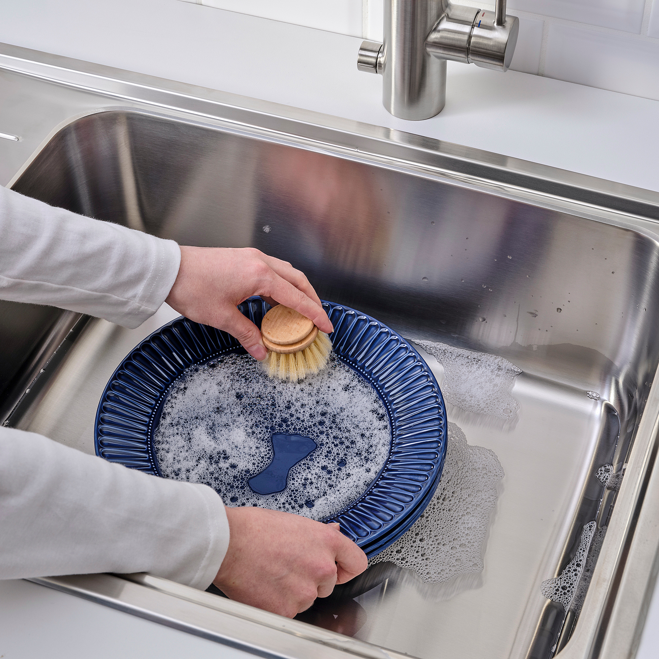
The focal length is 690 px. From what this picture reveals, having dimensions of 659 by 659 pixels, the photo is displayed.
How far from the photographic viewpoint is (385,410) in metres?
0.73

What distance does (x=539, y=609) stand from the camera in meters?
0.64

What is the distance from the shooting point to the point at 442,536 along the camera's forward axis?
0.69 meters

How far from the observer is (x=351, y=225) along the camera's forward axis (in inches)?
32.1

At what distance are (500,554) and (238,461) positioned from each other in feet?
0.91

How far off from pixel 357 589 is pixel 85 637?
11.4 inches

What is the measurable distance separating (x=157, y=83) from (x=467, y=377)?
525mm

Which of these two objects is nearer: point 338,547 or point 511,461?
point 338,547

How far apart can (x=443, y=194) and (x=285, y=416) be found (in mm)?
298

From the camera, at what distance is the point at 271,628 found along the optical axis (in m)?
0.46

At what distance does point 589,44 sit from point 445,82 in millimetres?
167

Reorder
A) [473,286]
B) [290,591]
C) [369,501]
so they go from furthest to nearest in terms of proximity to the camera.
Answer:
[473,286] → [369,501] → [290,591]

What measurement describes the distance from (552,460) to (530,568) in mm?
126

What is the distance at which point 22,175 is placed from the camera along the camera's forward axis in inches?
30.3

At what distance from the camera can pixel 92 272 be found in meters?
0.65

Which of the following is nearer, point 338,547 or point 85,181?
point 338,547

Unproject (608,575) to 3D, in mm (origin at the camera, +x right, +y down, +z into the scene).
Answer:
(195, 173, 482)

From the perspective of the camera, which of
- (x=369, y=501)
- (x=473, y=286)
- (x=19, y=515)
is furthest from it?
(x=473, y=286)

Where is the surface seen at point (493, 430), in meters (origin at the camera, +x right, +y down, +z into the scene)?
(0.19, 0.11, 0.78)

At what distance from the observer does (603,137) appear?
2.53 feet

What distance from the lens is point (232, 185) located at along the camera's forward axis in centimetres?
84

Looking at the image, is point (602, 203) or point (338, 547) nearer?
point (338, 547)

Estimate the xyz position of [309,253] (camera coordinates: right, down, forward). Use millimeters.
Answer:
(-25, -95, 863)
